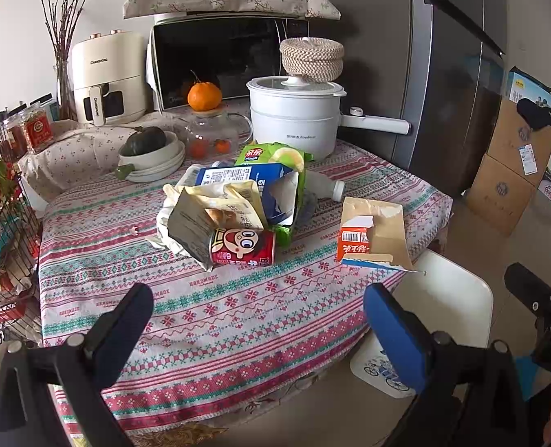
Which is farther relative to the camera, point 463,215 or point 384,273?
point 463,215

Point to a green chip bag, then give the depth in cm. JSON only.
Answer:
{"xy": [272, 154], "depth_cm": 42.5}

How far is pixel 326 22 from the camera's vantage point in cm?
69.9

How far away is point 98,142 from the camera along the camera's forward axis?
541 mm

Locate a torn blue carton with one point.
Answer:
(259,178)

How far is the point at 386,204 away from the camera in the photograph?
0.43 m

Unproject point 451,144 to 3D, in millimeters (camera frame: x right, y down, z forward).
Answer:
(653, -280, 719)

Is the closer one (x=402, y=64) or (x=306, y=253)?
(x=306, y=253)

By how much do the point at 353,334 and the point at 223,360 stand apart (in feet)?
0.55

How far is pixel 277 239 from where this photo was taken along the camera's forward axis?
0.36 m

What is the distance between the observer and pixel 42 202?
498mm

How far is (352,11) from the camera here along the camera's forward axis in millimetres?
578

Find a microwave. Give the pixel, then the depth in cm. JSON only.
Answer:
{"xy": [219, 65], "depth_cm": 56.3}

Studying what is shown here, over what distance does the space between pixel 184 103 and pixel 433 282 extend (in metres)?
0.75

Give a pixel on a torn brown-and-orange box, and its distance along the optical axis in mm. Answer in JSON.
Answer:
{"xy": [374, 232], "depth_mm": 410}

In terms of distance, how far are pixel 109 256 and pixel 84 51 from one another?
0.59 meters

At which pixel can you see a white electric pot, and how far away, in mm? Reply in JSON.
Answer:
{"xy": [295, 116], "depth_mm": 498}

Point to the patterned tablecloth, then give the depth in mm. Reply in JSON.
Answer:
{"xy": [203, 317], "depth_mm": 287}

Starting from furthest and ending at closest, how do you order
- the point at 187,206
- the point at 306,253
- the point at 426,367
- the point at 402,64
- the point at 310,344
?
the point at 402,64
the point at 306,253
the point at 187,206
the point at 310,344
the point at 426,367

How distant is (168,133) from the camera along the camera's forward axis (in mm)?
564

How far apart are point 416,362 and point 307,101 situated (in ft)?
1.66

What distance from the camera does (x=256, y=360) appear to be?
0.25 m

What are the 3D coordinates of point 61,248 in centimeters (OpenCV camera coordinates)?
(-39.3, 5.0, 33.8)
